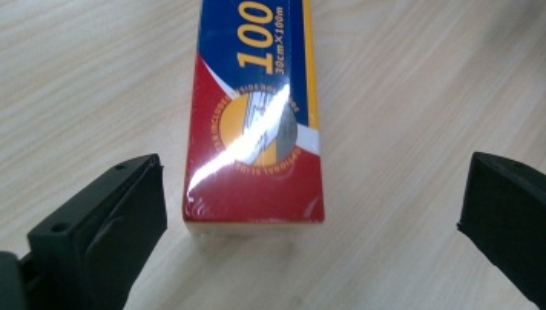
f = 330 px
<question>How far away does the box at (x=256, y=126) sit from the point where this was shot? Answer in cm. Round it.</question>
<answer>13 cm.</answer>
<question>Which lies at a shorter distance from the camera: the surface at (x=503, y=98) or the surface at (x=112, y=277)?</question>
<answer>The surface at (x=112, y=277).</answer>
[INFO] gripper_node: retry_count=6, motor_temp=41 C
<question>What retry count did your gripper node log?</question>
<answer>The gripper node logged a retry count of 6.</answer>
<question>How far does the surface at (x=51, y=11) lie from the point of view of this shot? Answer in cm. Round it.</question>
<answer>18 cm.</answer>
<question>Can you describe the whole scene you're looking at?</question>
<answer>A long, shiny printed package lies on a pale, wood-grain surface, with one end facing me. My gripper fingers are visible at the left and right edges of the view, one on either side of it. The rest of the surface in view looks clear.</answer>
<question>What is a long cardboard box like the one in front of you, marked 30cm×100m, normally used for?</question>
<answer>Holding and dispensing a roll of wrap</answer>
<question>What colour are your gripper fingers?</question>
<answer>Black</answer>
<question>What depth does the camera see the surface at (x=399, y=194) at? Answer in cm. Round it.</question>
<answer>19 cm.</answer>
